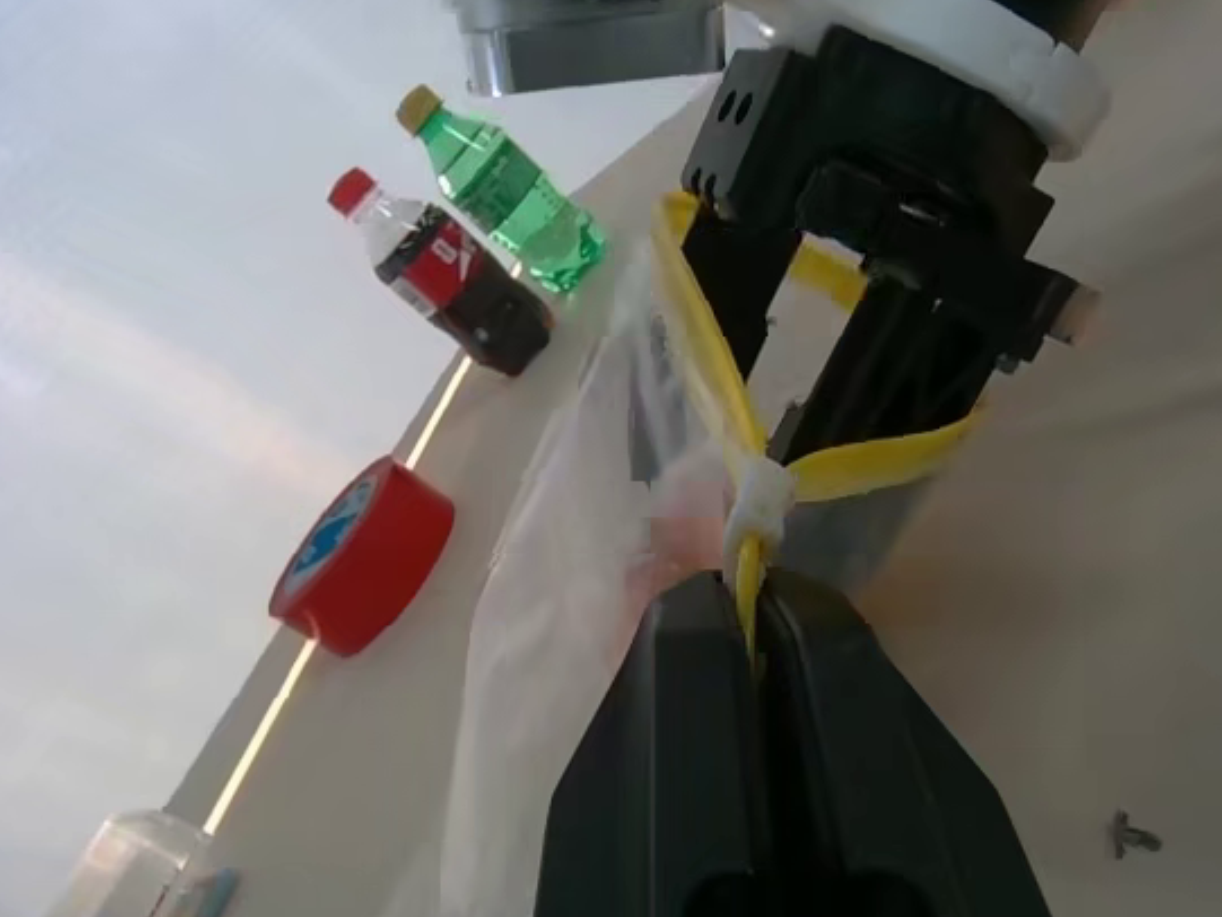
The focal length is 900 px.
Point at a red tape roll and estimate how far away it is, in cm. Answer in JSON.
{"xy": [371, 549], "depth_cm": 47.9}
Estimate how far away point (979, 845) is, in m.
0.06
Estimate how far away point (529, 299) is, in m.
0.60
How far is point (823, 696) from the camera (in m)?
0.07
